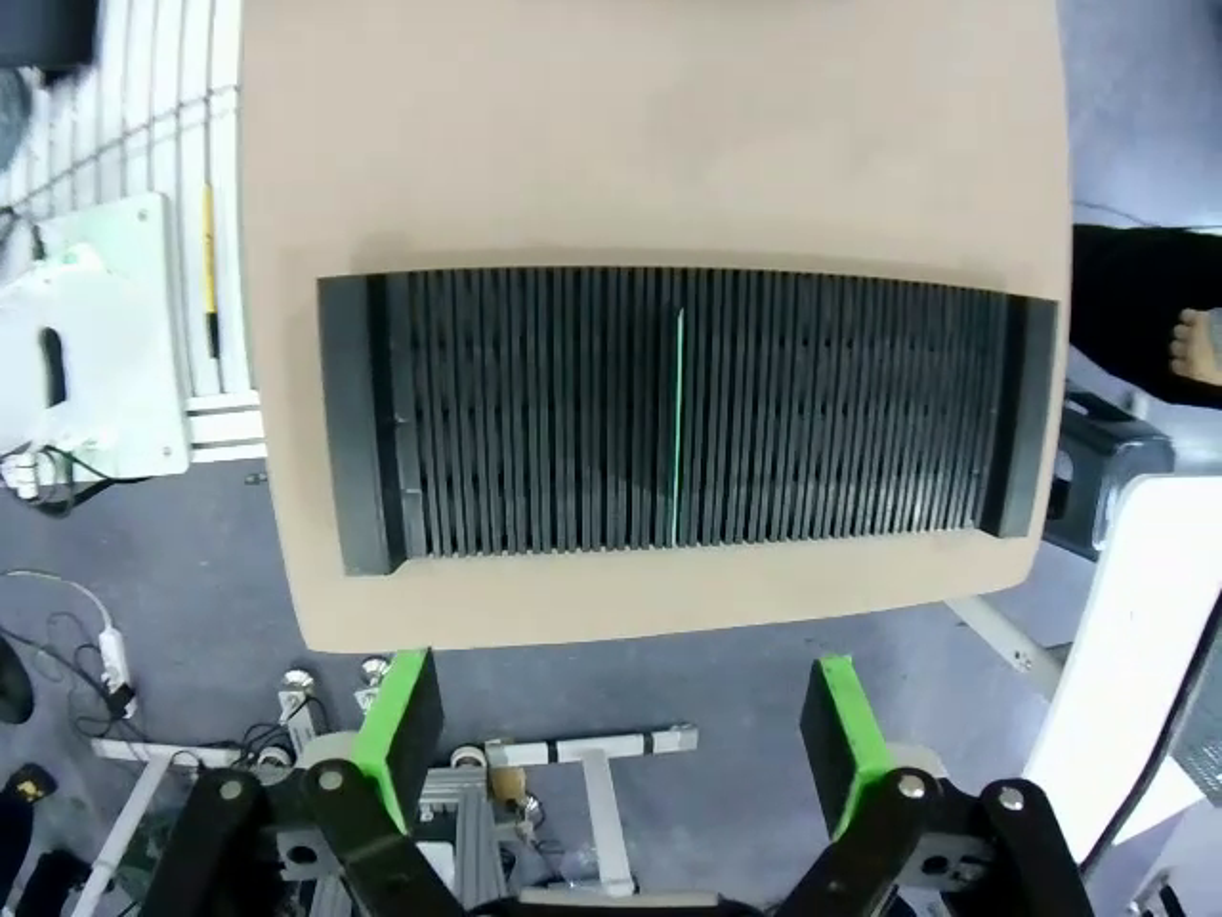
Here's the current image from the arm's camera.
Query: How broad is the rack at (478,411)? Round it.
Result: 7in
